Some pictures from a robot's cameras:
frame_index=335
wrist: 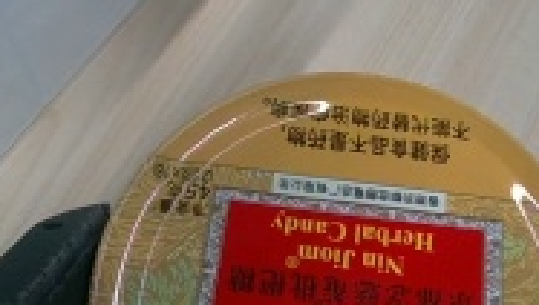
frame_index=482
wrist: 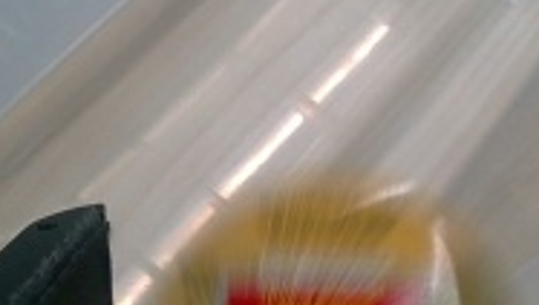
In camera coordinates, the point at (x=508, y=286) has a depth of 8.7 inches.
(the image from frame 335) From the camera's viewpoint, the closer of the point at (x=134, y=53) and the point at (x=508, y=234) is the point at (x=508, y=234).
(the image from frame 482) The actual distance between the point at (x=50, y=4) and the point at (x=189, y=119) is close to 3.2 inches.
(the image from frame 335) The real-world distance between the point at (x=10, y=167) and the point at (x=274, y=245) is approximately 5.3 inches.
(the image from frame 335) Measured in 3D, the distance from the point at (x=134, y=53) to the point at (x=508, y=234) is 6.2 inches.
